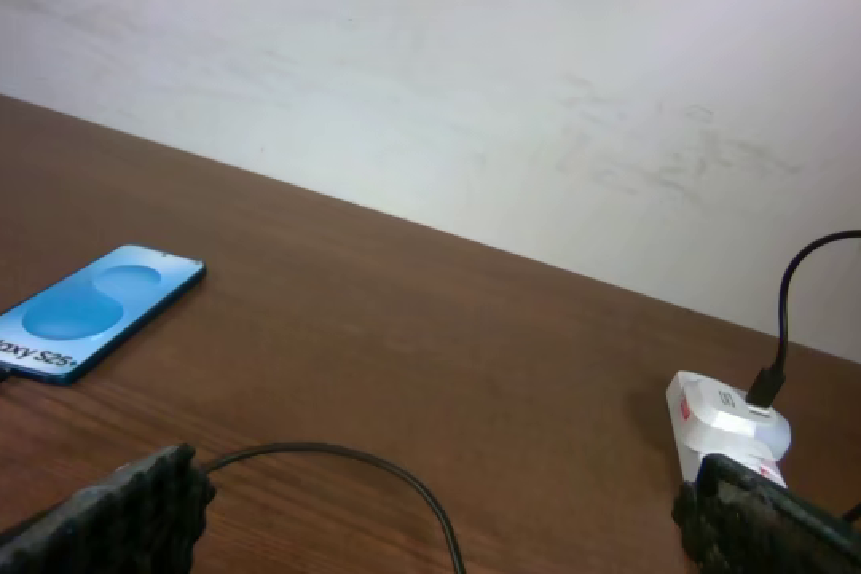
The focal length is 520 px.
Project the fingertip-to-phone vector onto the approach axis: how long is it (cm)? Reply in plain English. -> The fingertips would draw even with the phone after a forward move of 20.9 centimetres.
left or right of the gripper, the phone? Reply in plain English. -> To line up with the phone, the gripper must shift left.
